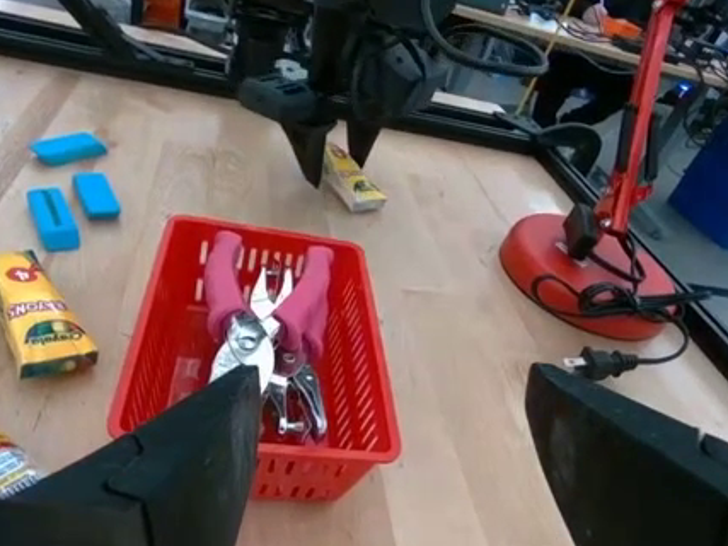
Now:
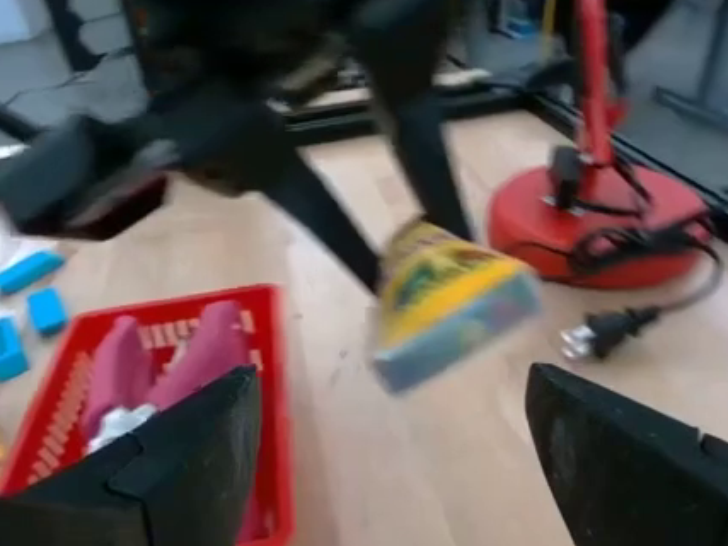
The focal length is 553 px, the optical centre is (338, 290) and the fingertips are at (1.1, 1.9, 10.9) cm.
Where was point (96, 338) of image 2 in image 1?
[196, 244]
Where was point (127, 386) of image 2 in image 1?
[244, 298]
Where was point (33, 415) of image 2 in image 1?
[150, 300]
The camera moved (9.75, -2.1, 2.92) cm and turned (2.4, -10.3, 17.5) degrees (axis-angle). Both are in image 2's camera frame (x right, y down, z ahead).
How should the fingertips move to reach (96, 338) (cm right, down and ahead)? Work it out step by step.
Match in image 1: (196, 244)
Lens distortion: small
Corrected for the turn = (196, 244) rotated by (-2.4, 10.3, -17.5) degrees = (293, 297)
Parallax in x = 293 - 96 = 197 px
Pixels from centre = 293 - 338 = -45 px
Depth = (focal length · move right - pixels from centre · move ahead) / parallax = (553 · 9.75 - (-45) · 2.92) / 197 = (5391.75 - (-131.4)) / 197 = 5523.15 / 197 = 28.0 cm
Right of the camera = (x - centre x) · depth / focal length = (96 - 338) · 28.0 / 553 = -12.3 cm
Down from the camera = (y - centre y) · depth / focal length = (338 - 290) · 28.0 / 553 = 2.4 cm
Offset = (right, down, depth) - fingertips = (-12.3, 2.4, 28.0) - (1.1, 1.9, 10.9) = (-13.4, 0.5, 17.1) cm
Between the fingers? no
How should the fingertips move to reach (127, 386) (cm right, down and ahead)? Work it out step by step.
Match in image 1: (244, 298)
Lens distortion: small
Corrected for the turn = (244, 298) rotated by (-2.4, 10.3, -17.5) degrees = (353, 333)
Parallax in x = 353 - 127 = 226 px
Pixels from centre = 353 - 338 = 15 px
Depth = (focal length · move right - pixels from centre · move ahead) / parallax = (553 · 9.75 - 15 · 2.92) / 226 = (5391.75 - 43.8) / 226 = 5347.95 / 226 = 23.7 cm
Right of the camera = (x - centre x) · depth / focal length = (127 - 338) · 23.7 / 553 = -9.0 cm
Down from the camera = (y - centre y) · depth / focal length = (386 - 290) · 23.7 / 553 = 4.1 cm
Offset = (right, down, depth) - fingertips = (-9.0, 4.1, 23.7) - (1.1, 1.9, 10.9) = (-10.1, 2.2, 12.8) cm
Between the fingers? no
